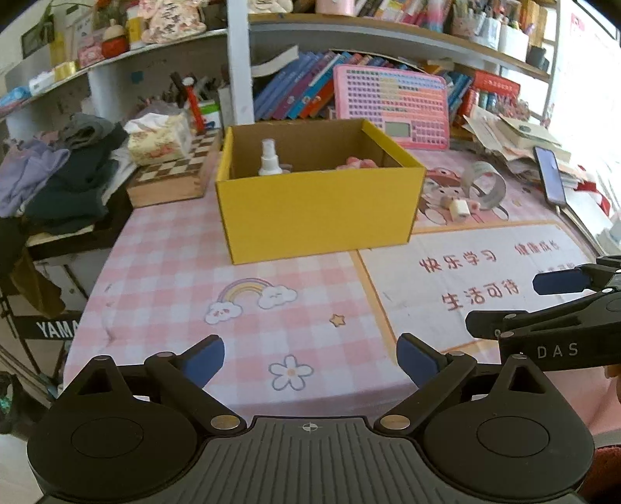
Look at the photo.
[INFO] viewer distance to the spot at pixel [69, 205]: 386 mm
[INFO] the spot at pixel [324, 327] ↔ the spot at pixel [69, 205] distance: 498 mm
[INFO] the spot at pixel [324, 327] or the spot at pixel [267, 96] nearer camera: The spot at pixel [324, 327]
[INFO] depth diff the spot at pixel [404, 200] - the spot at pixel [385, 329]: 45 mm
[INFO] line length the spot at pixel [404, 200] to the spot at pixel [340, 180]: 91 mm
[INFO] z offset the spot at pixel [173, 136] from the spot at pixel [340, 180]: 150 mm
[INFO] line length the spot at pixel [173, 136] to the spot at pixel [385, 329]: 480 mm
